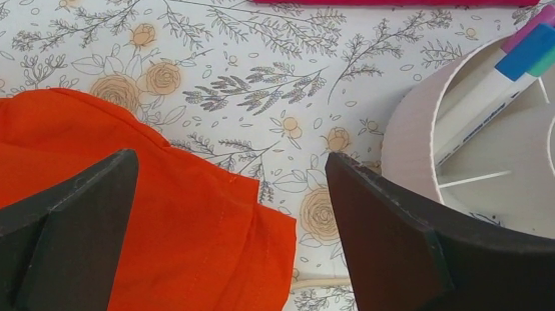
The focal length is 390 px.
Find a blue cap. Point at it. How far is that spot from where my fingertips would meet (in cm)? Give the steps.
Where the fingertips would meet: at (230, 160), depth ≈ 14.9 cm
Blue cap: at (546, 36), depth ≈ 19.4 cm
Forward = object depth − fingertip depth = 19.4 − 14.9 = 4.5 cm
Right of the fingertips ≈ 15.8 cm
Down from the fingertips ≈ -5.6 cm
Distance = √(forward² + right² + down²) = √(4.5² + 15.8² + (-5.6)²) = 17.4 cm
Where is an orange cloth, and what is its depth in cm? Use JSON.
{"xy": [203, 278], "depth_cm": 23.6}
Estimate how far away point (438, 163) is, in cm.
24.1
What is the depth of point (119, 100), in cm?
30.1
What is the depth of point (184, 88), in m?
0.304
